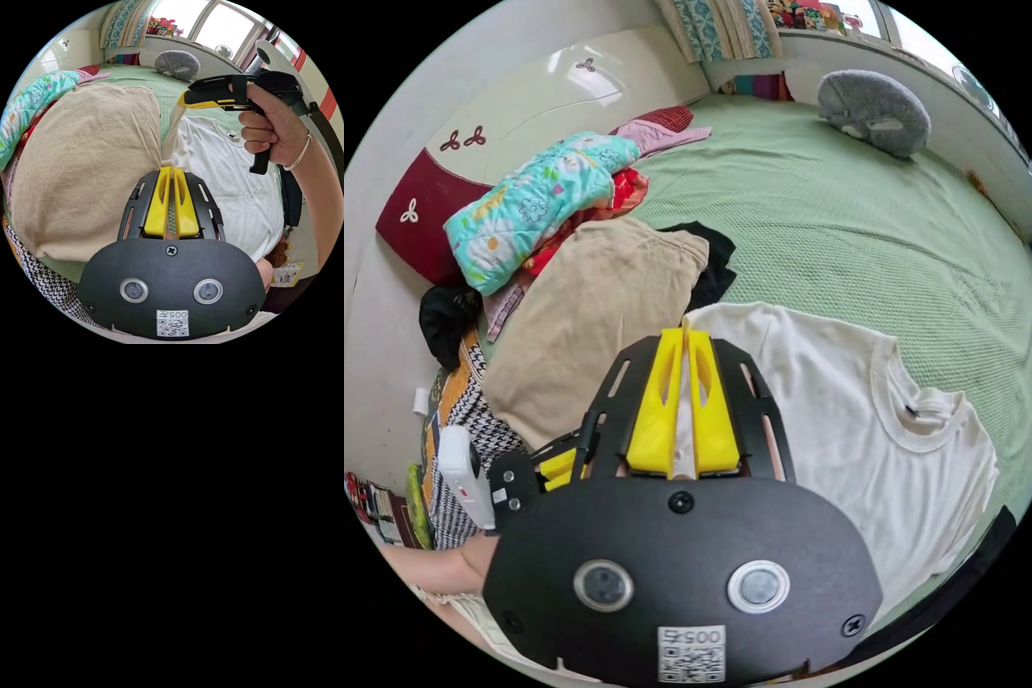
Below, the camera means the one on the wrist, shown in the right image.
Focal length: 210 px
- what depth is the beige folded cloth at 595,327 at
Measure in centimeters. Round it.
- Approximately 23 centimeters.
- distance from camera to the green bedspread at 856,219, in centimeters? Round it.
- Approximately 27 centimeters.
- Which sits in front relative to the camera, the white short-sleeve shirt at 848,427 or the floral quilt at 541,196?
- The white short-sleeve shirt.
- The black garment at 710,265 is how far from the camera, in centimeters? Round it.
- Approximately 26 centimeters.
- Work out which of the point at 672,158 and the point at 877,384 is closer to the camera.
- The point at 877,384.
